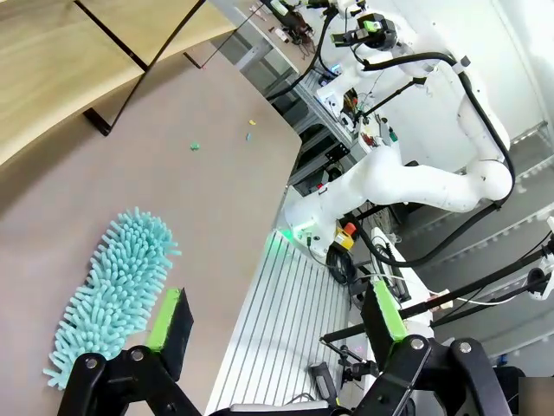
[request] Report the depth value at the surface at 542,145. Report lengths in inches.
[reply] 116.8in.
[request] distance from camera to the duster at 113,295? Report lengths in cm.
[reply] Approximately 36.7cm.
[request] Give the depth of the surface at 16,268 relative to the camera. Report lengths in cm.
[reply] 30.1cm or so.
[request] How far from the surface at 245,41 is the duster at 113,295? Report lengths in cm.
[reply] 366.9cm
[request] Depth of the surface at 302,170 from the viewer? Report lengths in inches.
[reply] About 90.5in.
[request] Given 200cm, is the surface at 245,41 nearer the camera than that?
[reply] no
